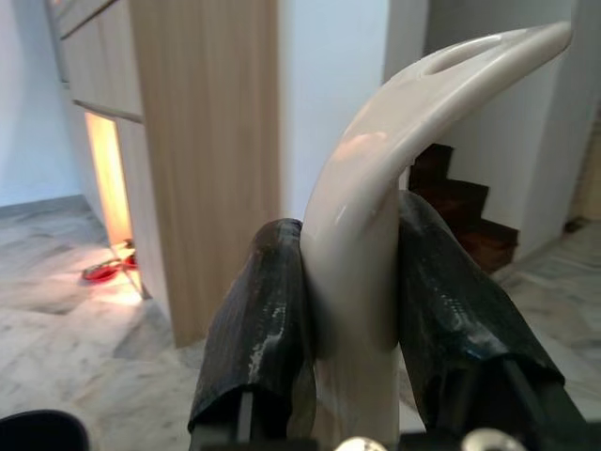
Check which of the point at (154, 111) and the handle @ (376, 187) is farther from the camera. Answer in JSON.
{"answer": "point at (154, 111)"}
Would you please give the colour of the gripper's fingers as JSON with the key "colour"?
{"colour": "black"}
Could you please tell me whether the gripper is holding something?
Yes, the gripper is holding something between its fingers.
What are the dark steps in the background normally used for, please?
Walking between floors
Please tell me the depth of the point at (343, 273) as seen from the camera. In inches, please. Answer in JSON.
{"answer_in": 2.7}
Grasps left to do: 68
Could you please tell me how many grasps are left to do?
There are 68 grasps left to do.
